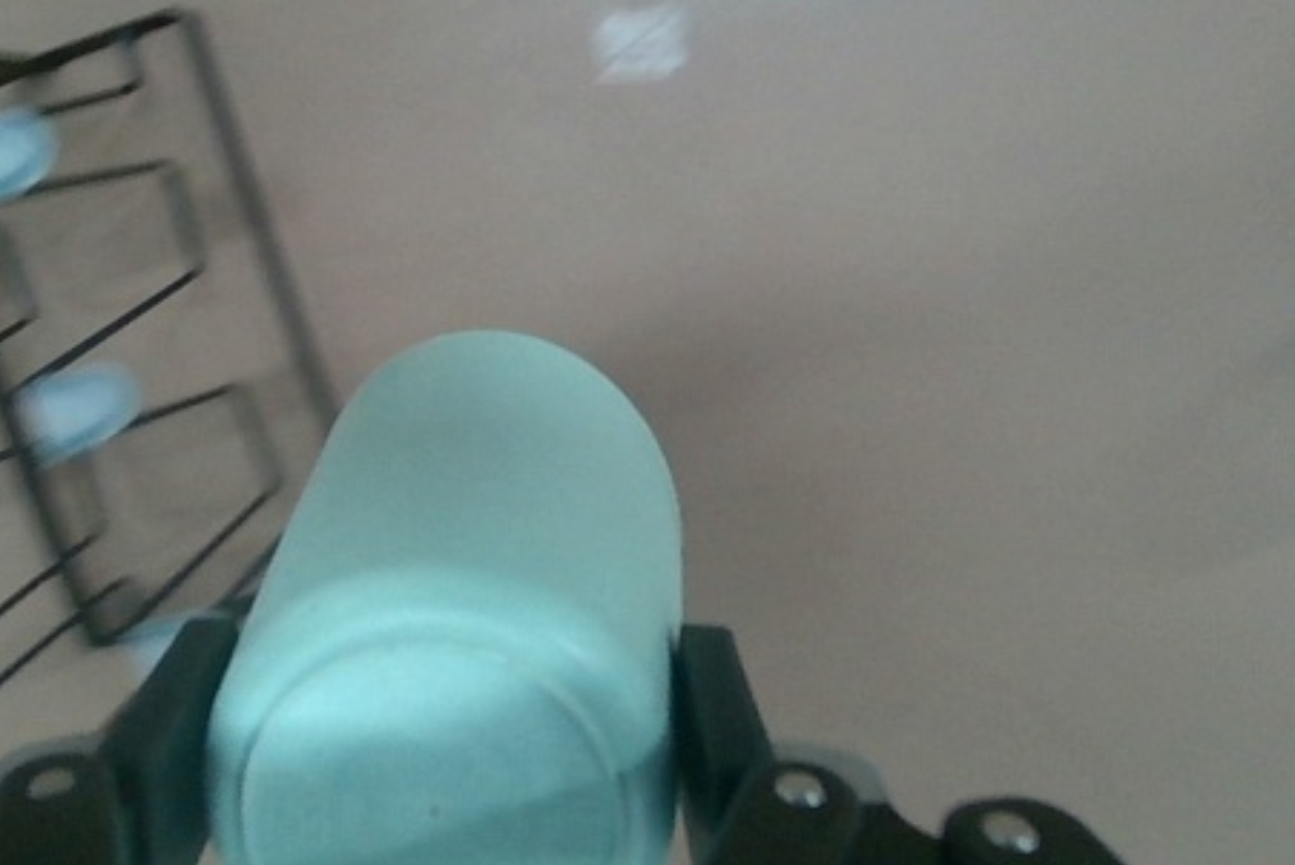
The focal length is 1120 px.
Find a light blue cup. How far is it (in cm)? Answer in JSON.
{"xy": [437, 762], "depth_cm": 12.4}
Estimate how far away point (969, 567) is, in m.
0.41
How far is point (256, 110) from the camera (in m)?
0.42
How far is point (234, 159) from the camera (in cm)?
42.1
